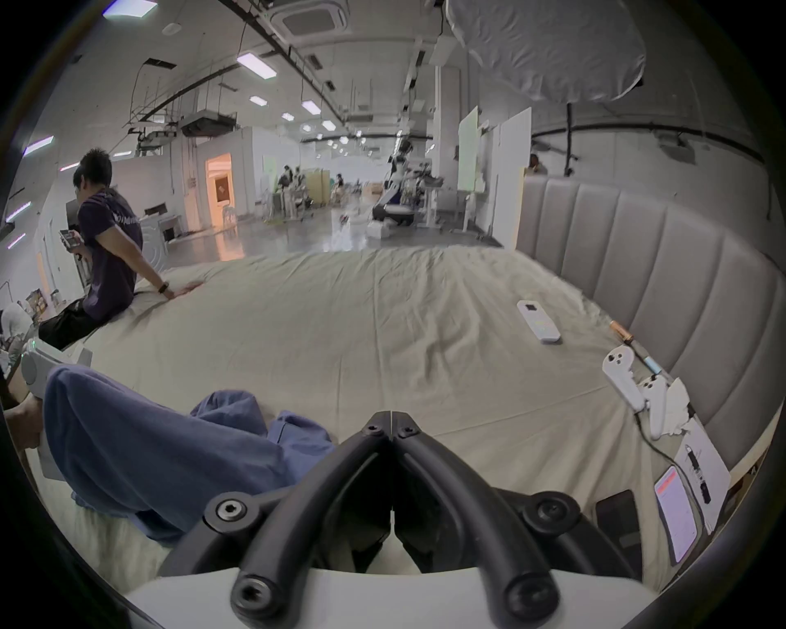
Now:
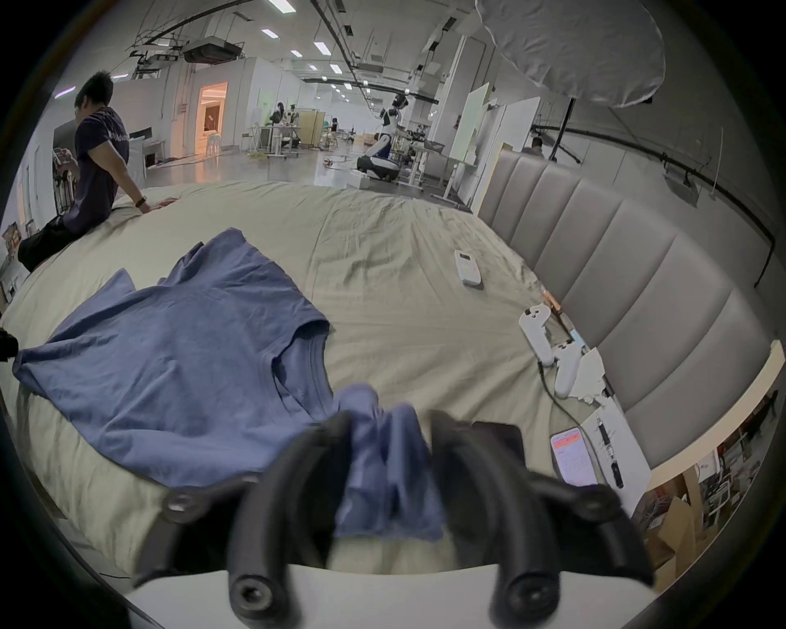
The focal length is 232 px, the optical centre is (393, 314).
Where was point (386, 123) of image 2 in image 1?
[393, 170]
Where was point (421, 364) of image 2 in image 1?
[537, 460]
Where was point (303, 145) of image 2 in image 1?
[315, 205]
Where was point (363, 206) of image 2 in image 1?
[405, 268]
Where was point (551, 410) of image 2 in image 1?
[651, 457]
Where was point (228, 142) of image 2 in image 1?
[243, 211]
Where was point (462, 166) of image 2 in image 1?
[473, 195]
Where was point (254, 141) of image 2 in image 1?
[268, 207]
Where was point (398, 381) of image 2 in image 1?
[521, 488]
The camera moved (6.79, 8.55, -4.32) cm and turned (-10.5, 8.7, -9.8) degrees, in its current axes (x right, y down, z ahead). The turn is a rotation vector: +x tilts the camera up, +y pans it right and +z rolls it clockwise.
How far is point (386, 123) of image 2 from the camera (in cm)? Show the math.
Same point in image 1: (393, 170)
Lens distortion: too large to triangulate
Depth by eye: about 292.6 cm
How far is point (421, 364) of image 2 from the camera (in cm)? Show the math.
Same point in image 1: (537, 460)
Lens distortion: too large to triangulate
Depth by eye: about 29.2 cm
